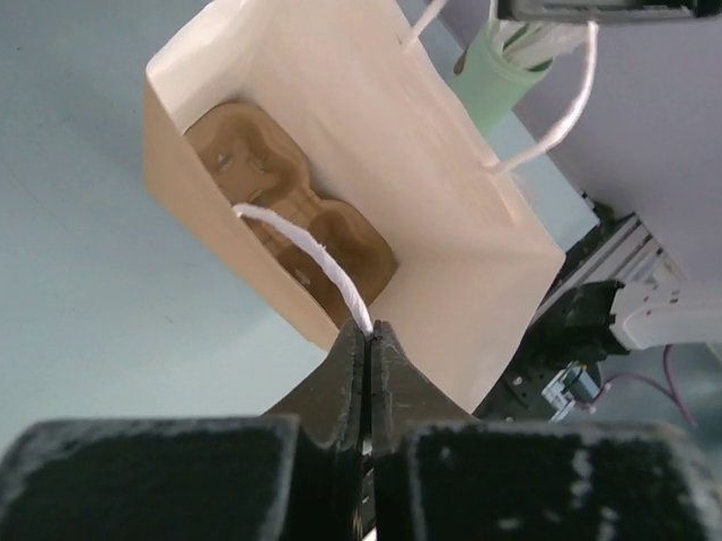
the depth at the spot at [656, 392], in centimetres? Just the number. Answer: 71.0
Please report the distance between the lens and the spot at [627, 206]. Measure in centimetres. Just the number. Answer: 81.9
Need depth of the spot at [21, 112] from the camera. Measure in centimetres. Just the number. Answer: 56.2
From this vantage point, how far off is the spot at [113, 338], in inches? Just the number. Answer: 20.3
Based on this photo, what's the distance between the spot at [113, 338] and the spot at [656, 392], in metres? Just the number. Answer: 0.739
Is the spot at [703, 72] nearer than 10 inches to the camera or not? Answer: no
